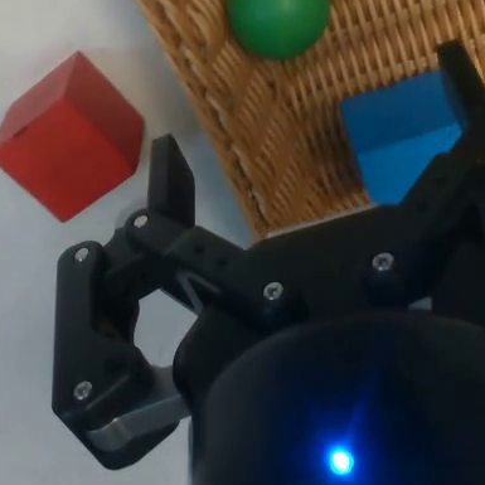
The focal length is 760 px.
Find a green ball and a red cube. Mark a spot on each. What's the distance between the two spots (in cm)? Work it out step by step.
Green ball: pixel (279, 3), depth ~ 31.3 cm
Red cube: pixel (67, 137), depth ~ 33.9 cm
Gap in the image plane ~ 10.5 cm
Depth gap = 33.9 - 31.3 = 2.6 cm
Total distance = sqrt(gap in the image plane**2 + depth gap**2) = sqrt(10.5**2 + 2.6**2) = 10.8 cm
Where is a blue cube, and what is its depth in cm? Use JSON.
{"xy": [401, 135], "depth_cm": 32.7}
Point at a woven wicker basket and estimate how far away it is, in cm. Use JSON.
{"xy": [194, 73], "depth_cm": 31.4}
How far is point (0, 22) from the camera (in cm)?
36.3
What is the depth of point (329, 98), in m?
0.371
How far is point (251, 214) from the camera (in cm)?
34.9
